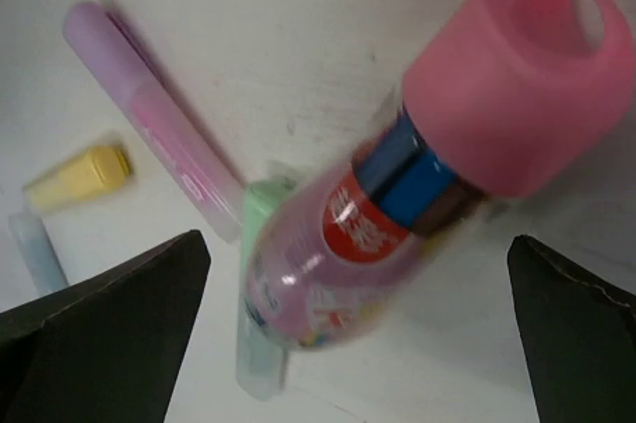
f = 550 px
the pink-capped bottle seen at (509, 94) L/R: right
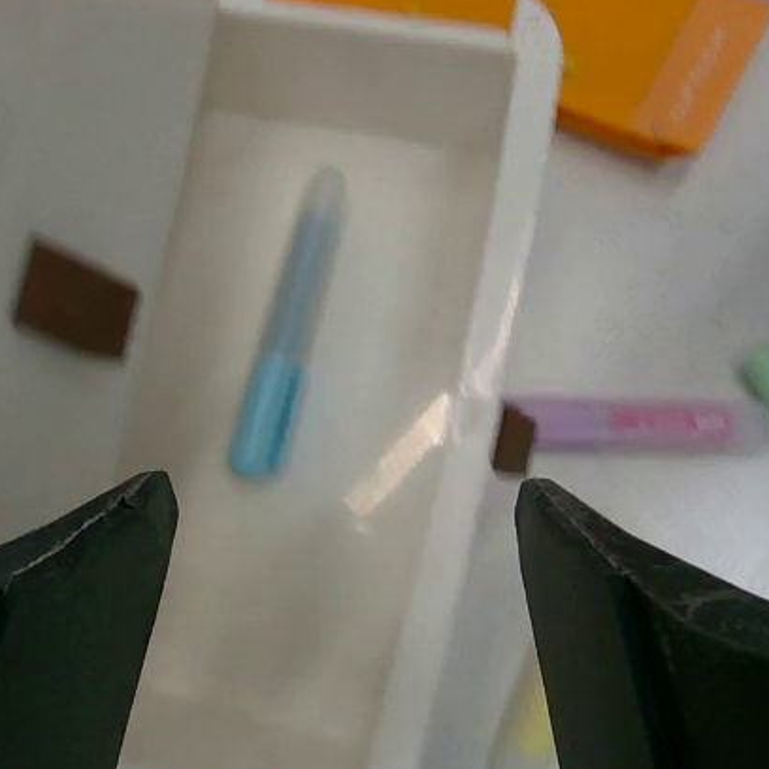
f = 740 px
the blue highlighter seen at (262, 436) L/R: left
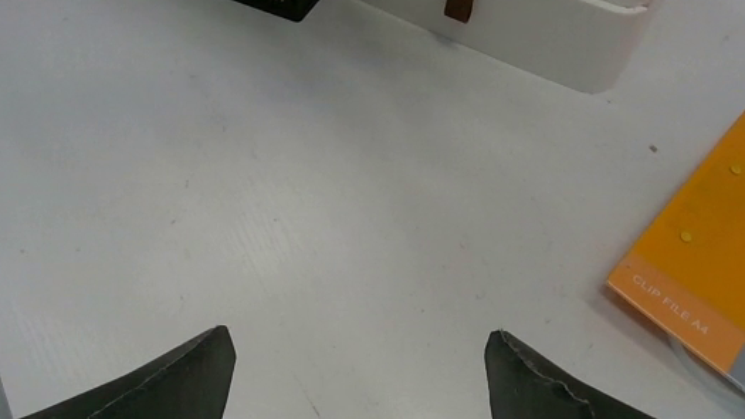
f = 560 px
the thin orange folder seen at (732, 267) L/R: right
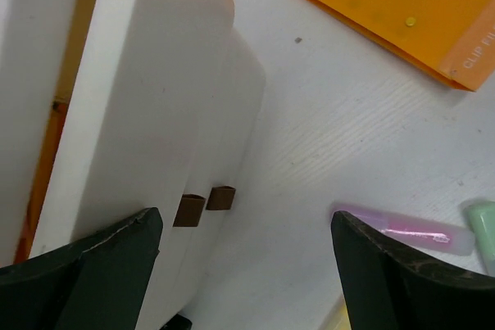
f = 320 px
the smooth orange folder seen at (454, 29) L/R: right
